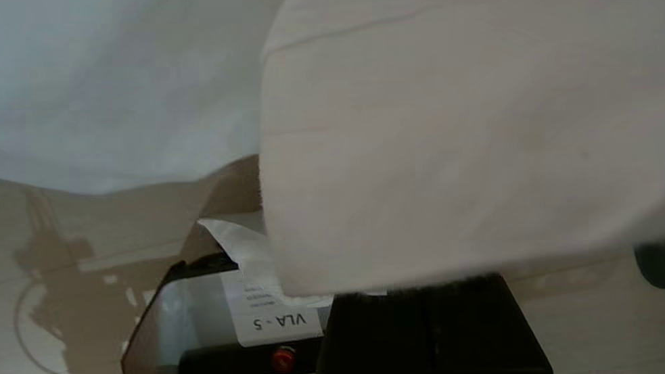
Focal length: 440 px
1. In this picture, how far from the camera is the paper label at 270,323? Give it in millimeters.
551 mm.
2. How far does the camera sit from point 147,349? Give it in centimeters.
59.3 cm.
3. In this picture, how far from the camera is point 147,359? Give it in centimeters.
59.6 cm.
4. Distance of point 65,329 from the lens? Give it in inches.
36.0 in.
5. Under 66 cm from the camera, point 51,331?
Nope.
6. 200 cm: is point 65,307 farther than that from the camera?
Nope.
